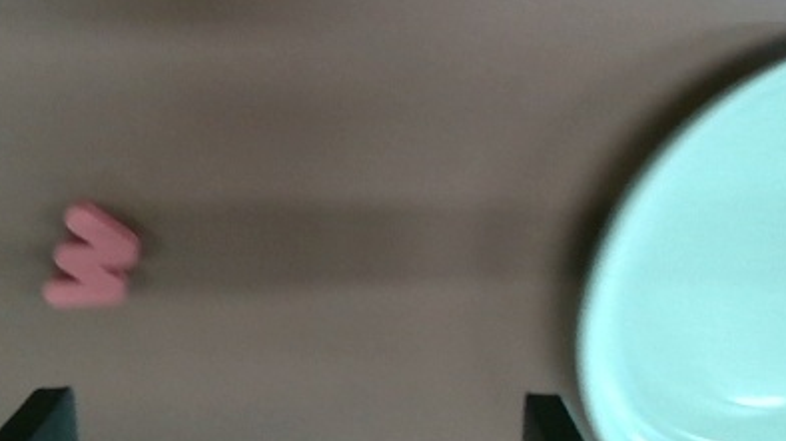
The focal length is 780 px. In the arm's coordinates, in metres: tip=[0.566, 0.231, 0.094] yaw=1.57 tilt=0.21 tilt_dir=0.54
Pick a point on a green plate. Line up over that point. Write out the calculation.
Green plate: at (785, 324)
Where the gripper would land: (289, 220)
Offset right in the picture: about 0.183 m
Offset up in the picture: about -0.052 m
Picture right, in the arm's axes = (cos(yaw), sin(yaw)) = (cos(1.57), sin(1.57)) = (0.001, 1.000)
Picture up, in the arm's axes = (-sin(yaw), cos(yaw)) = (-1.000, 0.001)
Move = offset right * picture right + offset up * picture up = 0.183 * (0.001, 1.000) + (-0.052) * (-1.000, 0.001) = (0.052, 0.183) m
Goal = tip + move = (0.566, 0.231) + (0.052, 0.183) = (0.618, 0.414) m
Length of the move = sqrt(0.052^2 + 0.183^2) = 0.190 m
Already lined up (within 0.02 m)? 0.190 >= 0.02, so no
